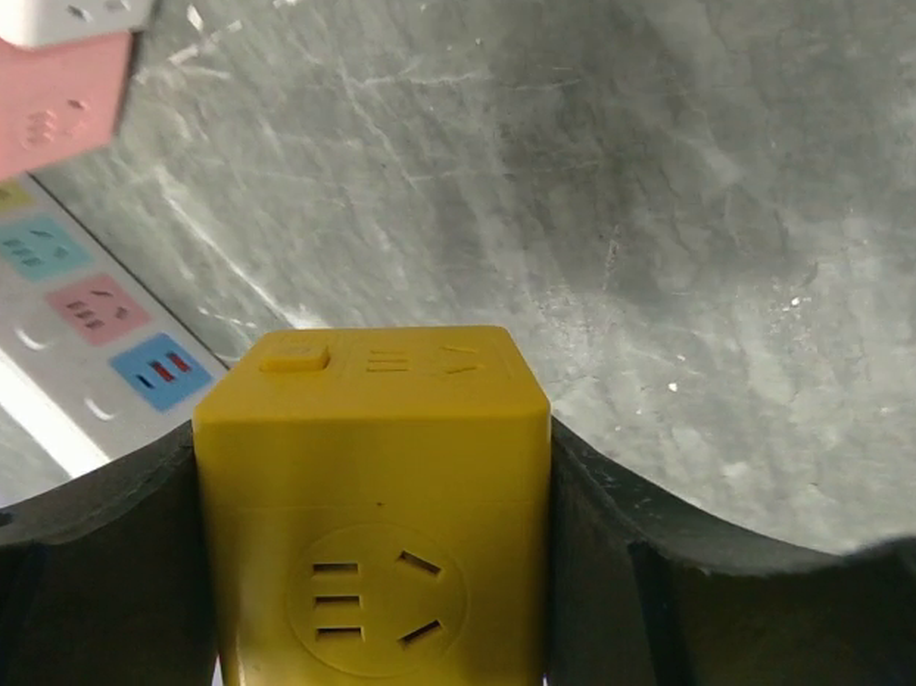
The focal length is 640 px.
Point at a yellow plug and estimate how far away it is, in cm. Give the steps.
Pixel: (376, 429)
Opposite edges: (205, 506), (547, 506)
Size in pixels = 547 − 205 = 342 px
True size ≈ 5.5 cm
Depth = focal length × true size ÷ size in pixels = 640 × 5.5 ÷ 342 = 10.3 cm
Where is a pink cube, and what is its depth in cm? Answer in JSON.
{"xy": [15, 105], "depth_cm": 21.6}
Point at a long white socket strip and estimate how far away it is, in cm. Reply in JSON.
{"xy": [50, 324], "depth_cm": 27.1}
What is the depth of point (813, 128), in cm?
15.3
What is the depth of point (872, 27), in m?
0.14
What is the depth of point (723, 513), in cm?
21.3
